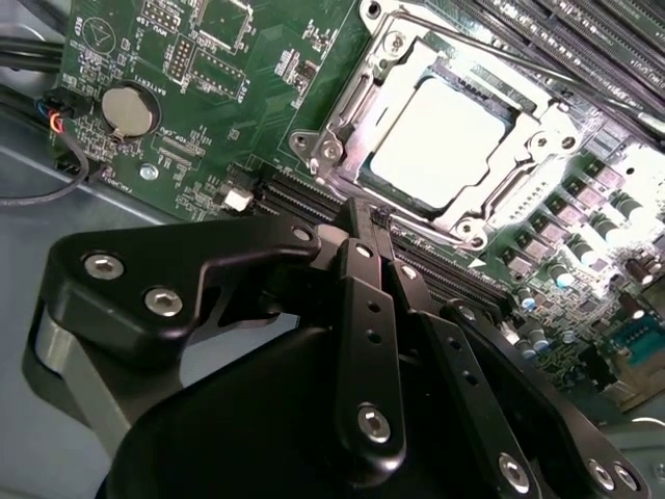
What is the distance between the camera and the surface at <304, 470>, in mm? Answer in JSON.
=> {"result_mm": 60}
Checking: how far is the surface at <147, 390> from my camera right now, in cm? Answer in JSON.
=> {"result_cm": 6.7}
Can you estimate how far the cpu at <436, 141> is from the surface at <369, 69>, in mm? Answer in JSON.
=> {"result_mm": 38}
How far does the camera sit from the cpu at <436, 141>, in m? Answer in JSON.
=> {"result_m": 0.161}
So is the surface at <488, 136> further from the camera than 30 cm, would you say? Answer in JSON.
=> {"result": false}
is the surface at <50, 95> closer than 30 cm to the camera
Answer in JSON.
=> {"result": true}
